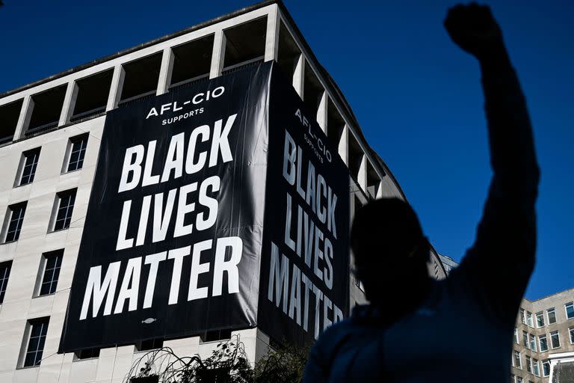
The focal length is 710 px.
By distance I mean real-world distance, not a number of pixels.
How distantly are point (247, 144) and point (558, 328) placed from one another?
64.4m

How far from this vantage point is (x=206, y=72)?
3672 cm

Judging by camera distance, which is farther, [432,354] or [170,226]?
[170,226]

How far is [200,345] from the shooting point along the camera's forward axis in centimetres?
2419

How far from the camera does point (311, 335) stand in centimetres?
2639

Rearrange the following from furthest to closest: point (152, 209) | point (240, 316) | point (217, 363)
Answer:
point (152, 209) > point (240, 316) > point (217, 363)

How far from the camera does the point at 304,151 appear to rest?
2905 centimetres

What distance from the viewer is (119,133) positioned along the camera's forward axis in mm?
30406

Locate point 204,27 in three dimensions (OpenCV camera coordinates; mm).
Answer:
(-3974, -7894, 34000)

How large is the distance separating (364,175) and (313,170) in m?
11.6

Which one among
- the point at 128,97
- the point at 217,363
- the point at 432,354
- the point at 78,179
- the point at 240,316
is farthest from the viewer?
the point at 128,97

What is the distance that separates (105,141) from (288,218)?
31.7ft

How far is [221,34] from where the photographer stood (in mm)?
33094

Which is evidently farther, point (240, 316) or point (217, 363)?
point (240, 316)

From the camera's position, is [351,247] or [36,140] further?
[36,140]

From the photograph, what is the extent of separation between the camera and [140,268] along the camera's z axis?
25.8 m

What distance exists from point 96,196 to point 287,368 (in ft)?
48.1

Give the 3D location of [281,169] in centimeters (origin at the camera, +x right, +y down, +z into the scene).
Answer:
(-21, -83, 2645)

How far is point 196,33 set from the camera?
34.2 metres

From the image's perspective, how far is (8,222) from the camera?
112 feet

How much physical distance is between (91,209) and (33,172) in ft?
25.9

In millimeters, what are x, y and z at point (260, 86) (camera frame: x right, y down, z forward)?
(-1038, -4110, 27656)

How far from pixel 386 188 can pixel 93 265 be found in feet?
72.9
